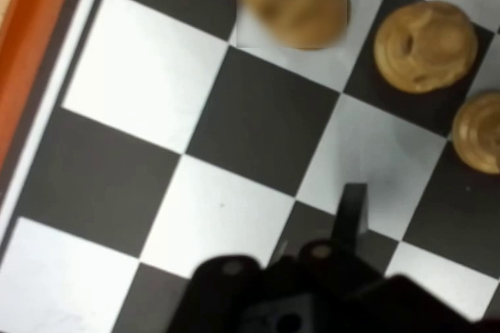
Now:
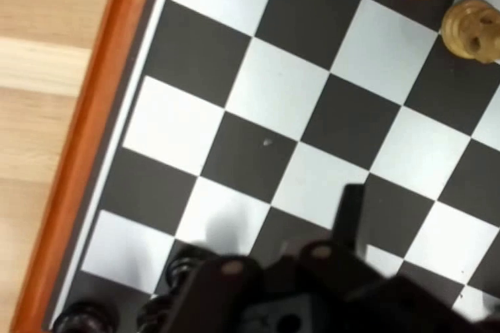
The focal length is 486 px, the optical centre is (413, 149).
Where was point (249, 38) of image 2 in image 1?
[177, 156]
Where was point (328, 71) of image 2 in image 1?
[293, 198]
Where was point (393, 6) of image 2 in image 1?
[383, 105]
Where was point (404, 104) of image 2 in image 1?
[403, 239]
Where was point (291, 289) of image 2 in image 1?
on the gripper
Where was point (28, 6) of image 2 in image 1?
out of view
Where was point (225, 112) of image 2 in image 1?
[140, 264]
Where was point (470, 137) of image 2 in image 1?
[498, 280]
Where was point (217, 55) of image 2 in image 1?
[132, 183]
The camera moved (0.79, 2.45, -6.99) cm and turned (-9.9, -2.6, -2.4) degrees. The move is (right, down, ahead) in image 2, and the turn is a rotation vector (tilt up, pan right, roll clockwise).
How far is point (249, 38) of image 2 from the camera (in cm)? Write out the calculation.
In image 1: (177, 156)
Lens distortion: small
Corrected for the turn = (177, 156) rotated by (9.9, 2.6, 2.4) degrees = (202, 63)
Shift in x = 202 − 249 = -47 px
Pixels from centre = 202 − 413 = -211 px
Depth = (focal length × move right − pixels from centre × move ahead) / shift = (486 × 0.79 − (-211) × (-6.99)) / (-47) = (383.94 − 1474.89) / (-47) = -1090.95 / (-47) = 23.2 cm
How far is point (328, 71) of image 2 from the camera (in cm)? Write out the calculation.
In image 1: (293, 198)
Lens distortion: small
Corrected for the turn = (293, 198) rotated by (9.9, 2.6, 2.4) degrees = (316, 109)
Shift in y = 109 − 71 = 38 px
Pixels from centre = 109 − 149 = -40 px
Depth = (focal length × move down − pixels from centre × move ahead) / shift = (486 × 2.45 − (-40) × (-6.99)) / 38 = (1190.7 − 279.6) / 38 = 911.1 / 38 = 24.0 cm
